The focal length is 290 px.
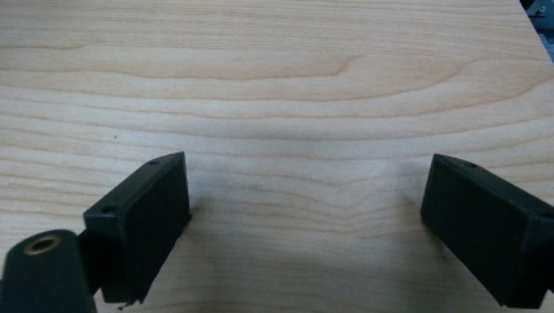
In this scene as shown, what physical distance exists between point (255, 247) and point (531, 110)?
0.128 m

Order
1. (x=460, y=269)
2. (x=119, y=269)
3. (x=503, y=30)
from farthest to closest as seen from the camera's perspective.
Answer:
1. (x=503, y=30)
2. (x=460, y=269)
3. (x=119, y=269)

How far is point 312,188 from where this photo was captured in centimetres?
10.5

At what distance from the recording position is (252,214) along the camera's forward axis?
0.330 feet

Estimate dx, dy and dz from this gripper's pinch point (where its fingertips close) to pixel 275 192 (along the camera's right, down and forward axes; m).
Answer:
(-0.009, 0.007, -0.008)

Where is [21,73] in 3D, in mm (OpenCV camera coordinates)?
(-119, -39, 132)

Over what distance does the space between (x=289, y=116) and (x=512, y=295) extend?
87 mm

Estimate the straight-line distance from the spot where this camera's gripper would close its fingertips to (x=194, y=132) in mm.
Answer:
46

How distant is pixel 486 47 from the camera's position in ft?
0.448

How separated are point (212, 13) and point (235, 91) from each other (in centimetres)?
5.6

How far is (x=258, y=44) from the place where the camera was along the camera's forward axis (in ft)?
0.455

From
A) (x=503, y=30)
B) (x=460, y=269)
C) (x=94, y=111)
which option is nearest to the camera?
(x=460, y=269)

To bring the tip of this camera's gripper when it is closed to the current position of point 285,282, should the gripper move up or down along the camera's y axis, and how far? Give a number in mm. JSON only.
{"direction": "down", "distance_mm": 34}

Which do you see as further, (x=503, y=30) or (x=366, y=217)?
(x=503, y=30)

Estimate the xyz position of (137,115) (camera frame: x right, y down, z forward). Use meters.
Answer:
(-0.059, -0.017, 0.120)

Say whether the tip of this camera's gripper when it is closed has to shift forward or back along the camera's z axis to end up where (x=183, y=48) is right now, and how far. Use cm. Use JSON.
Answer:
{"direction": "forward", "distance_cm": 2.6}

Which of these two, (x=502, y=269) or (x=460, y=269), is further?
(x=460, y=269)

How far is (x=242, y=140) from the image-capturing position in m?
0.114

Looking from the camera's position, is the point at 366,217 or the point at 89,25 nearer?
the point at 366,217

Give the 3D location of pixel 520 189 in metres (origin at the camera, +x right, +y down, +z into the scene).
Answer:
(0.056, 0.008, 0.065)

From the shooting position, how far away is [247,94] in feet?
0.409

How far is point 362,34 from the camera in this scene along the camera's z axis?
0.141 meters

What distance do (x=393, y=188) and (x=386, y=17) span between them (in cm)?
9.5

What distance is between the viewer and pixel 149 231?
6.6 centimetres

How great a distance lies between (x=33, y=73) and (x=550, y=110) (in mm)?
231

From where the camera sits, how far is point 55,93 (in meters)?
0.126

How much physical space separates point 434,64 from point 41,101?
179mm
